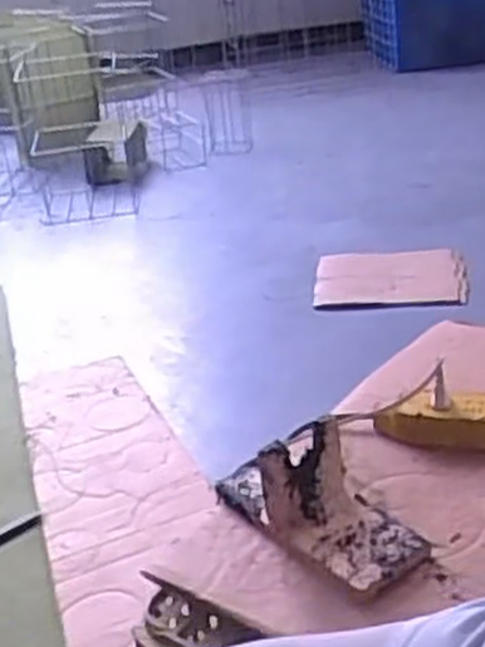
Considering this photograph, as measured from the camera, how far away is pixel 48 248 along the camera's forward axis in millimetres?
2432

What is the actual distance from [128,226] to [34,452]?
1010 mm

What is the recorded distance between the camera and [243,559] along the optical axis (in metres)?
0.801

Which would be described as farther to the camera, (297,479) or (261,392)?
(261,392)

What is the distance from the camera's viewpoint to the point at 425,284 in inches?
78.74

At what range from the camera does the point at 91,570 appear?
1.311m

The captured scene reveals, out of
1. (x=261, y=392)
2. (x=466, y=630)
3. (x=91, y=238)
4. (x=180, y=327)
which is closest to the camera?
(x=466, y=630)

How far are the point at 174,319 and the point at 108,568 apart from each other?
2.426 feet

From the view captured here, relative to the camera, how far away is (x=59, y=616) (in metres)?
1.238

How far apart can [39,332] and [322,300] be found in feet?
1.940

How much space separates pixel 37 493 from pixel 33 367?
414 mm

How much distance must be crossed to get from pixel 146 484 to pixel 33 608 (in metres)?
0.298

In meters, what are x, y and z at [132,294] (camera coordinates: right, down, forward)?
(-0.238, -0.063, 2.051)

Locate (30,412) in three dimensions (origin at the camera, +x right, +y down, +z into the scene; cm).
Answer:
(-37.8, 15.9, 170.4)

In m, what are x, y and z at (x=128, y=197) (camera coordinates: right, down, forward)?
(-0.322, -0.357, 2.675)

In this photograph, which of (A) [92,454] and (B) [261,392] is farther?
(B) [261,392]

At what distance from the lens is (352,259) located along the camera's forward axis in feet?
7.120

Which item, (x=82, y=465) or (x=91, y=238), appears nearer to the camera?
(x=82, y=465)

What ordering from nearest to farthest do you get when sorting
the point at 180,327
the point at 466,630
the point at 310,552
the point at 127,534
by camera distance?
the point at 466,630 < the point at 310,552 < the point at 127,534 < the point at 180,327

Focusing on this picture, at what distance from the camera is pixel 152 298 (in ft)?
6.675

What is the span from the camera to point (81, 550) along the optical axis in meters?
1.344

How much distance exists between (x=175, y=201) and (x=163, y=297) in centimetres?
61.9

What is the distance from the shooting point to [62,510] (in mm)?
1431
